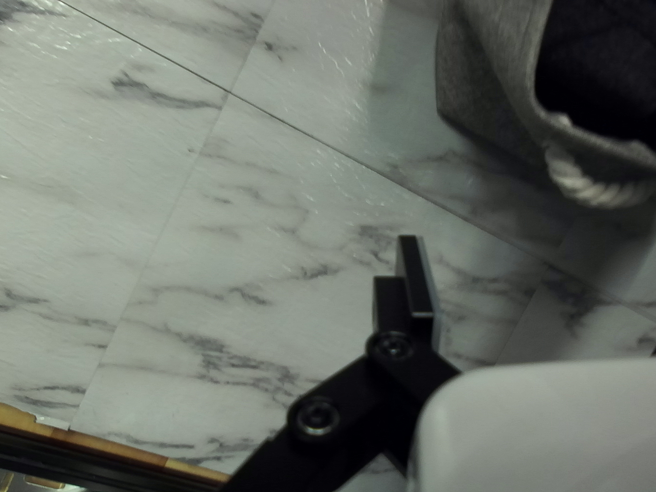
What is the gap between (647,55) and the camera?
1.053 ft

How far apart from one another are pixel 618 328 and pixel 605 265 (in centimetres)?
6.9

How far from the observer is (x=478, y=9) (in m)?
0.308

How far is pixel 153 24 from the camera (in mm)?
340

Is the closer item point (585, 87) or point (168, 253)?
point (585, 87)

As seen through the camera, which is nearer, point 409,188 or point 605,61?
point 605,61

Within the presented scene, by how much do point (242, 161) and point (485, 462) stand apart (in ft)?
1.080

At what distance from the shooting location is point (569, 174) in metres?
0.322

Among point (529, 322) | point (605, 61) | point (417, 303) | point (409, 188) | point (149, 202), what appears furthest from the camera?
point (529, 322)

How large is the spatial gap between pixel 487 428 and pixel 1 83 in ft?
1.210

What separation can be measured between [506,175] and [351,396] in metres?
0.362

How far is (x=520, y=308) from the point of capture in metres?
0.451

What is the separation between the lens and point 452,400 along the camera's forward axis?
75 millimetres

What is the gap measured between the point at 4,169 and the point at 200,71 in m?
0.143

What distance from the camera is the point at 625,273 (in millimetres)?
468

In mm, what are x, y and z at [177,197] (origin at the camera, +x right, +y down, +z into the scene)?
(-107, -35, 368)

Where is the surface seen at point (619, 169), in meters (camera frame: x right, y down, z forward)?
(0.188, -0.049, 0.319)

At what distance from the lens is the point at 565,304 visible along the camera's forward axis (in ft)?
1.513

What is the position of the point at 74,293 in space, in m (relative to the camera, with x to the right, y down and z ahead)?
(-0.179, 0.034, 0.367)

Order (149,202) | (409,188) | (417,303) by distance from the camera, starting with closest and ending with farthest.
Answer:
(417,303) < (149,202) < (409,188)

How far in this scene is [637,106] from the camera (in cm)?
32.7

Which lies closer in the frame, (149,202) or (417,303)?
(417,303)

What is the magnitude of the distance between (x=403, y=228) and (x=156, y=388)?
0.230 metres
